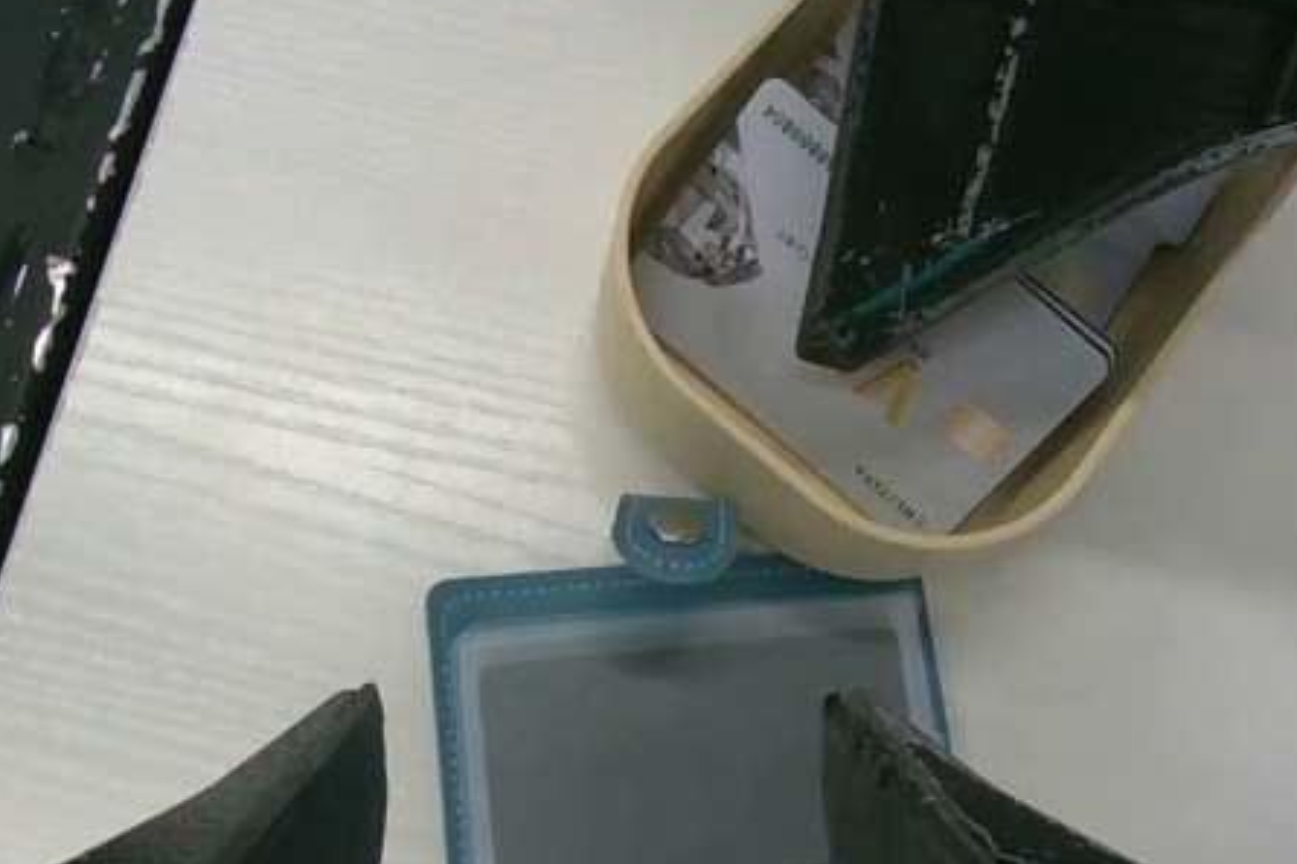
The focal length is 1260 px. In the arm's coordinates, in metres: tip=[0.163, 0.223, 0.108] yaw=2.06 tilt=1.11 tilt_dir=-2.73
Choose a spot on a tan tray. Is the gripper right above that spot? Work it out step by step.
Tan tray: at (708, 437)
Where the gripper would land: (523, 765)
Gap right in the picture ~ 0.031 m
Gap up in the picture ~ 0.059 m
Picture right, in the arm's axes = (cos(yaw), sin(yaw)) = (cos(2.06), sin(2.06)) = (-0.470, 0.883)
Picture up, in the arm's axes = (-sin(yaw), cos(yaw)) = (-0.883, -0.470)
Move = gap right * picture right + gap up * picture up = 0.031 * (-0.470, 0.883) + 0.059 * (-0.883, -0.470) = (-0.067, 0.000) m
Goal = tip + move = (0.163, 0.223) + (-0.067, 0.000) = (0.096, 0.223) m
Length of the move = sqrt((-0.067)**2 + 0.000**2) = 0.067 m
Lined up (within 0.02 m)? 0.067 >= 0.02, so no
